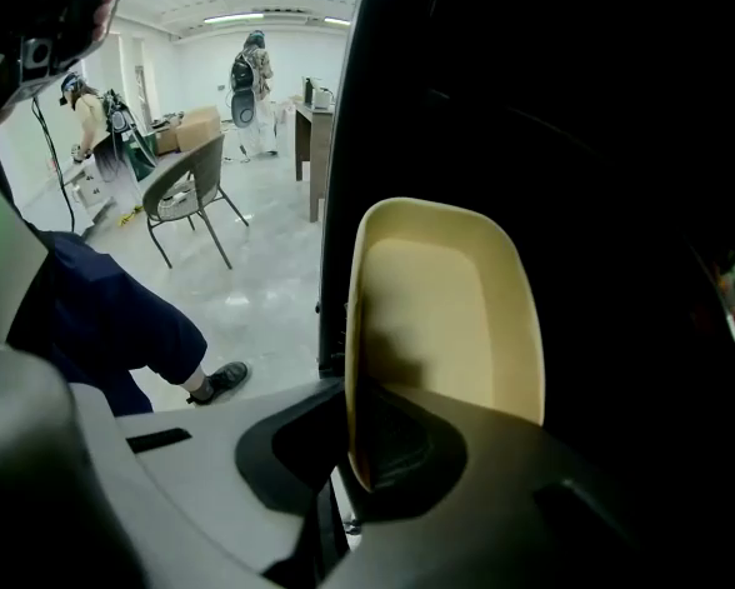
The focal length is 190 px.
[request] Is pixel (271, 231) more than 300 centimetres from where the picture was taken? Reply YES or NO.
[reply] NO
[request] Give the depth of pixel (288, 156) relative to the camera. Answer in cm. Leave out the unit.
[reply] 198.3
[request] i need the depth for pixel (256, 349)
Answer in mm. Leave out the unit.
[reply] 786
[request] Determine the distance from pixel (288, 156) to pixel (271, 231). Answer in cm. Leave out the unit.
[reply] 157.8
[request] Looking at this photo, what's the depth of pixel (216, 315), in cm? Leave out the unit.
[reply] 81.0
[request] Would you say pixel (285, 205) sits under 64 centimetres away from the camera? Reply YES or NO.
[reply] NO
